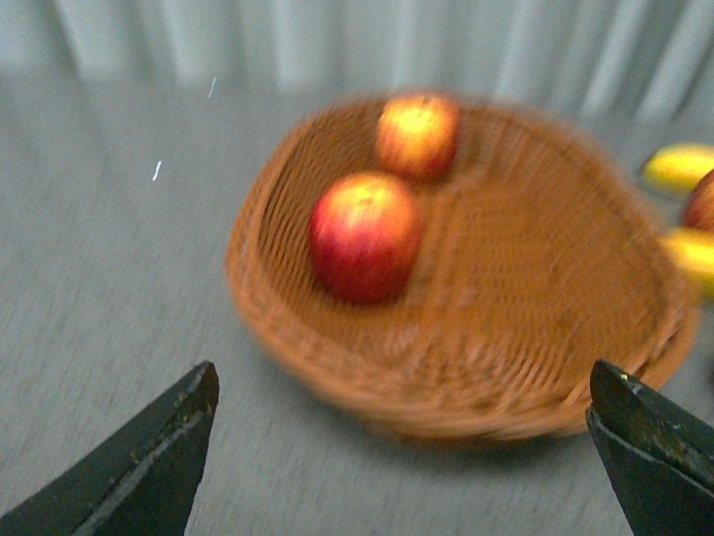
Quick check: fingertips to the red apple seen at [697, 214], along the approach axis, how far (inches)? Format: JSON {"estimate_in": 9.1}
how far forward along the tool axis is the apple basket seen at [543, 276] relative to the finger tips
[inches] Format: JSON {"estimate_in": 7.0}
How far ahead along the tool axis is the banana seen at [675, 168] from the TCP (inches)? Format: JSON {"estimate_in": 12.7}
